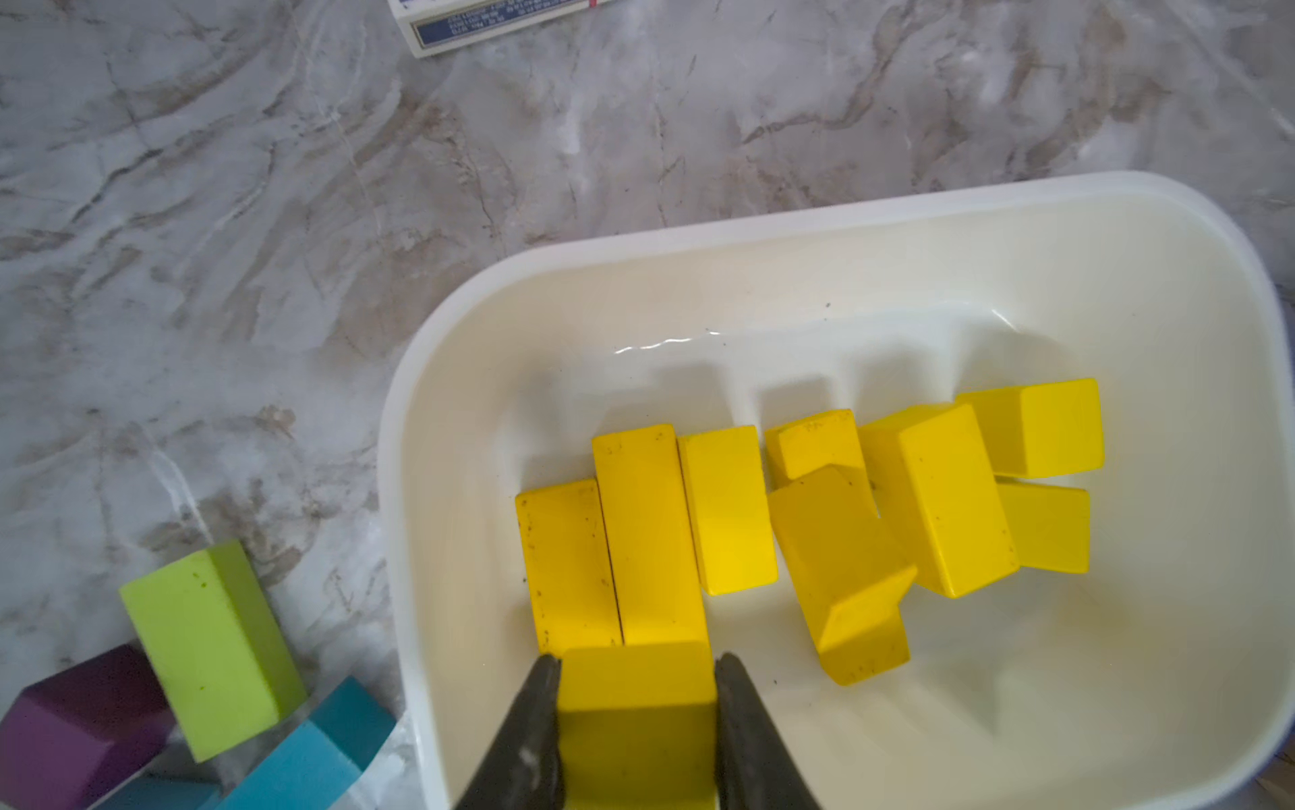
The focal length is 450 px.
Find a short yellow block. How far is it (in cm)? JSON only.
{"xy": [1041, 423], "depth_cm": 15.1}
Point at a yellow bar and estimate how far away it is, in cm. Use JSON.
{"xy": [636, 457], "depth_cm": 15.2}
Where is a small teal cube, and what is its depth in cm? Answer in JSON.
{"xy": [317, 763], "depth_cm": 13.9}
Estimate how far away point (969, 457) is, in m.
0.148
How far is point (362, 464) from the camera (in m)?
0.162
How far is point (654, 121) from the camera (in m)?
0.168
